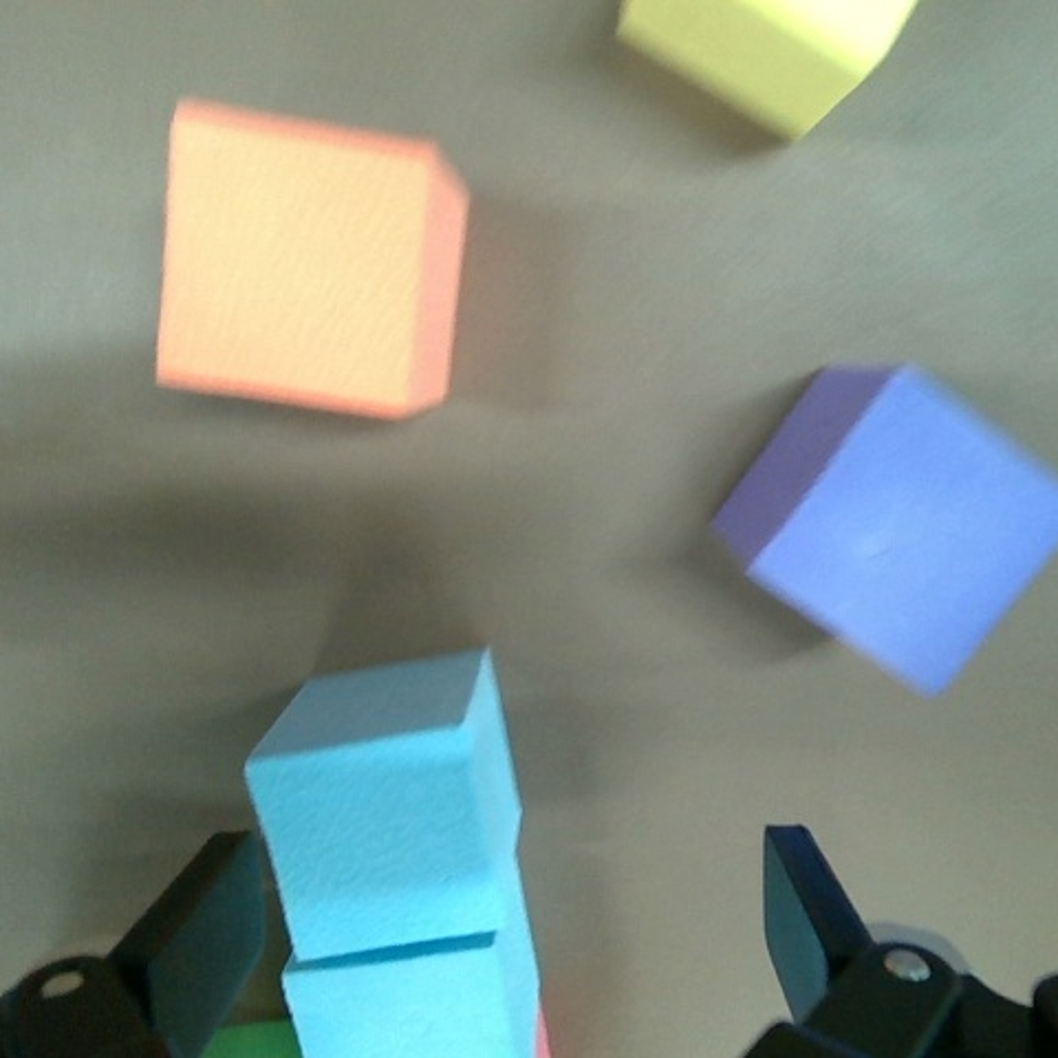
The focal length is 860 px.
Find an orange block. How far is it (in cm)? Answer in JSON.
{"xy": [311, 254], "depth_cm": 19.4}
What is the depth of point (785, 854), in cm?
13.6
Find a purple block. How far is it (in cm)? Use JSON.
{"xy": [889, 512], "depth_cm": 20.8}
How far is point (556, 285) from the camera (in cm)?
25.4
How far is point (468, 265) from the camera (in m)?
0.25
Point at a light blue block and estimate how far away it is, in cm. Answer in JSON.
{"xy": [380, 781], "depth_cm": 21.8}
